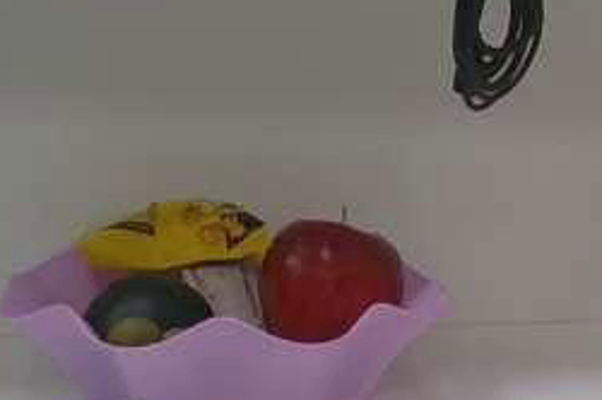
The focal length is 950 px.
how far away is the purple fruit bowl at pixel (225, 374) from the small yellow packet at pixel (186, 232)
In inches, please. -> approximately 4 inches
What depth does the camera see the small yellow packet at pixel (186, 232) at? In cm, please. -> approximately 48 centimeters
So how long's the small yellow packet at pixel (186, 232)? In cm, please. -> approximately 9 centimeters
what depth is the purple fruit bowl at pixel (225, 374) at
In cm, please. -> approximately 40 centimeters
